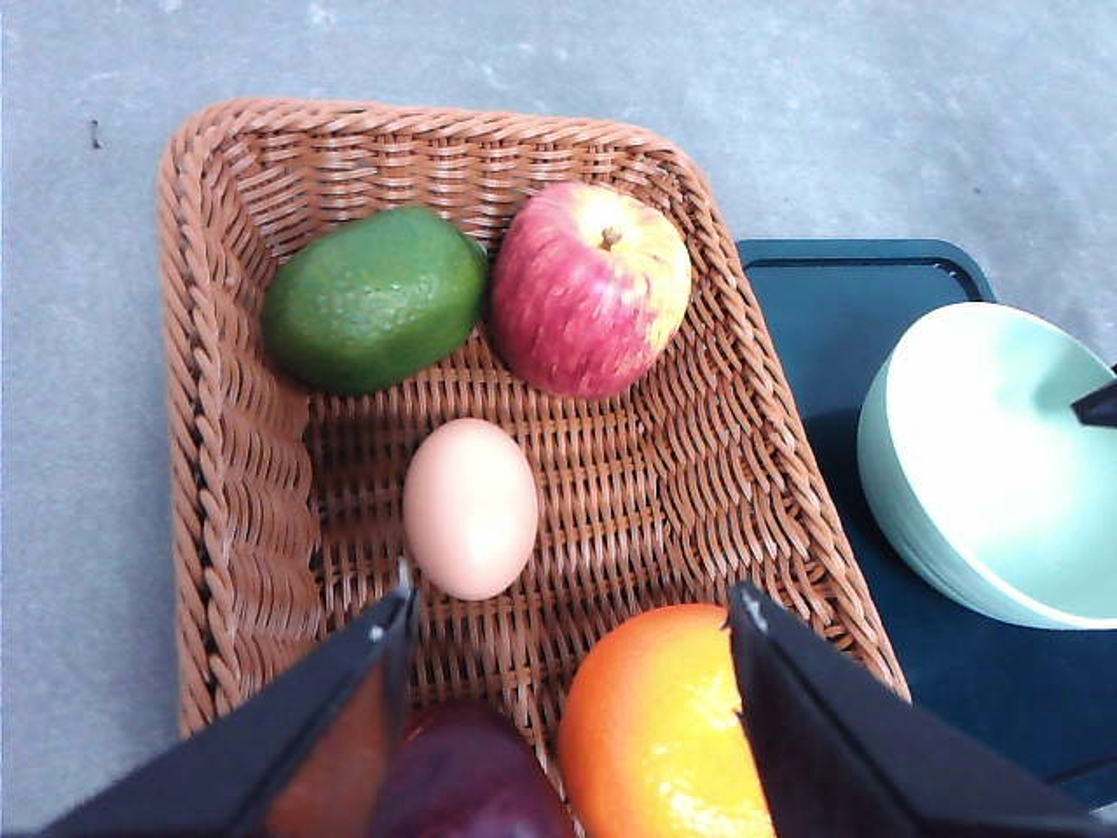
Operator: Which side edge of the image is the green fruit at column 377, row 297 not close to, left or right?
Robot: Right
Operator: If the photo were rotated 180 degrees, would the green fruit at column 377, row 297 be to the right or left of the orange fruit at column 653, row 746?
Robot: Right
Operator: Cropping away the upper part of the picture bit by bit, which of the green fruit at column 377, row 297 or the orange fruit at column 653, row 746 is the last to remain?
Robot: The orange fruit
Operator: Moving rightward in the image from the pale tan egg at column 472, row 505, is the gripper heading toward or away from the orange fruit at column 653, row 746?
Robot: Toward
